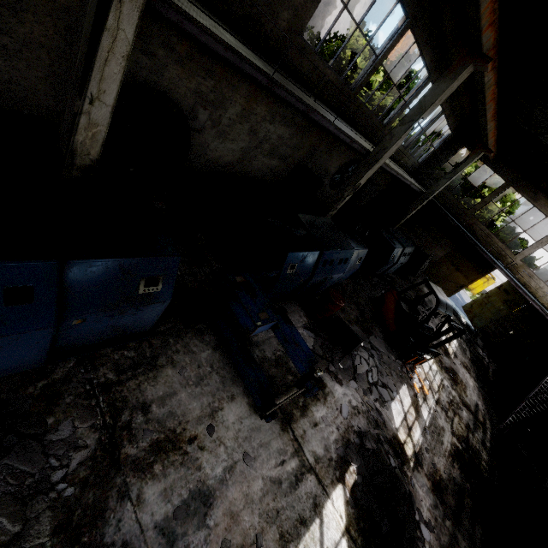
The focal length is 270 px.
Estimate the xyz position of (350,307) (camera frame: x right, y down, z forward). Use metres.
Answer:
(2.90, 1.28, 10.36)

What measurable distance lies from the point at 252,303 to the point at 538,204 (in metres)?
21.5

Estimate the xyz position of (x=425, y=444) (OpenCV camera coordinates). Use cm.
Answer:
(433, 489, 784)

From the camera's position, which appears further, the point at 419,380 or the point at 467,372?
the point at 467,372

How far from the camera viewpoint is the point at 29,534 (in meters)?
2.83

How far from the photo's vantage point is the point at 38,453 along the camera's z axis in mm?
3182

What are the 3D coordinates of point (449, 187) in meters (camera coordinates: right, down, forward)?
(14.81, -7.32, 23.06)

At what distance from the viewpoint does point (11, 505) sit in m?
2.79

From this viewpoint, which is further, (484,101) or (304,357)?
(484,101)

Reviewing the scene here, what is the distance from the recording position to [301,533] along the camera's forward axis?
174 inches

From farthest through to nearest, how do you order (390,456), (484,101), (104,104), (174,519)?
(484,101) > (390,456) > (104,104) > (174,519)

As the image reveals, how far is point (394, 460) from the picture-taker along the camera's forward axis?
20.9ft

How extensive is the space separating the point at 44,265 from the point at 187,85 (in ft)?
21.9

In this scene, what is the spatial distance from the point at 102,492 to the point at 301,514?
10.4ft

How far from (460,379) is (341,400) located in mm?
8908

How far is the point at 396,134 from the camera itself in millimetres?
9508

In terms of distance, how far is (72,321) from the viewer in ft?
11.3

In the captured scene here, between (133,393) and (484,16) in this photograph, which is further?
(484,16)

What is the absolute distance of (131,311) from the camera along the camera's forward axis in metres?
4.03

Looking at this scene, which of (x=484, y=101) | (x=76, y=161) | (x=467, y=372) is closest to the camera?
(x=76, y=161)

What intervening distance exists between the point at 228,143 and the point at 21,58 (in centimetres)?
539

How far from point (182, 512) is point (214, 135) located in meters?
9.44

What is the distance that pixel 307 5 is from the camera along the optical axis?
7285mm
